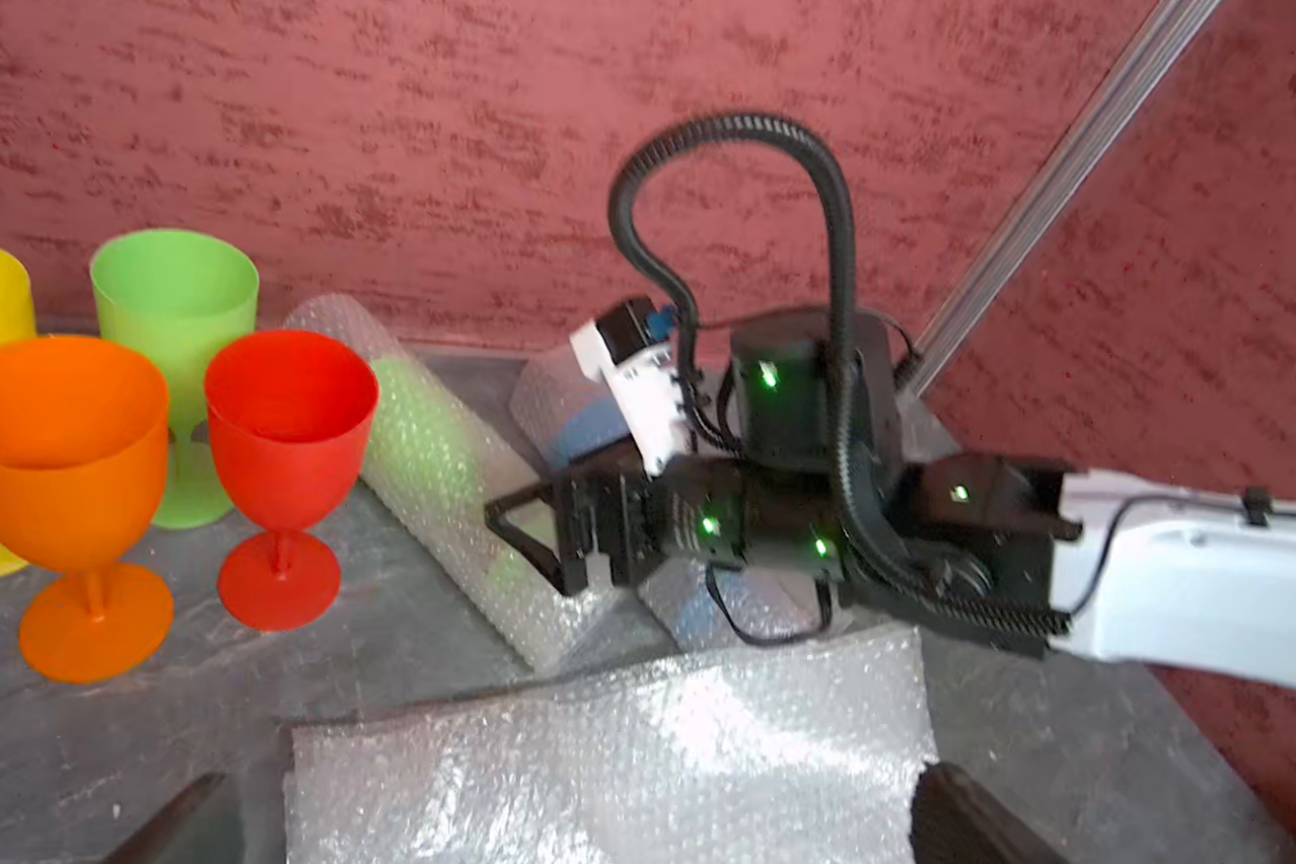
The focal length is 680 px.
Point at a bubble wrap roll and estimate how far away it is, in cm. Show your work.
Position in the image: (438, 463)
Endpoints: (395, 516), (492, 430)
Span in pixels = sqrt((492 - 395)**2 + (516 - 430)**2) = 130 px
Real span ~ 8.8 cm
Distance from the camera = focal length * real span / span in pixels = 680 * 8.8 / 130 = 46.0 cm
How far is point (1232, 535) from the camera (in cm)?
23.9
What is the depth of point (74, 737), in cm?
35.8
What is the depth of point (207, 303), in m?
0.432
